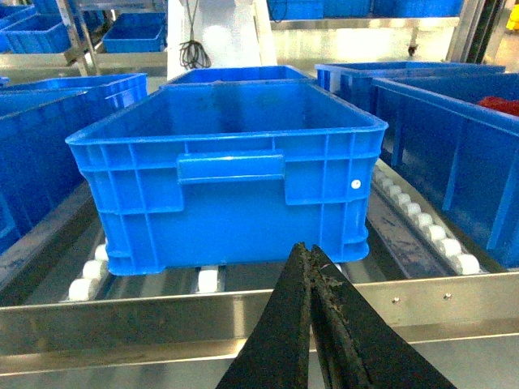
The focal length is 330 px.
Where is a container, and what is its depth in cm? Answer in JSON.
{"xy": [222, 173], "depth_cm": 31.0}
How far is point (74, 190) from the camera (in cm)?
60.1
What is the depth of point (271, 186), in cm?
33.6
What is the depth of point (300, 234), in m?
0.369
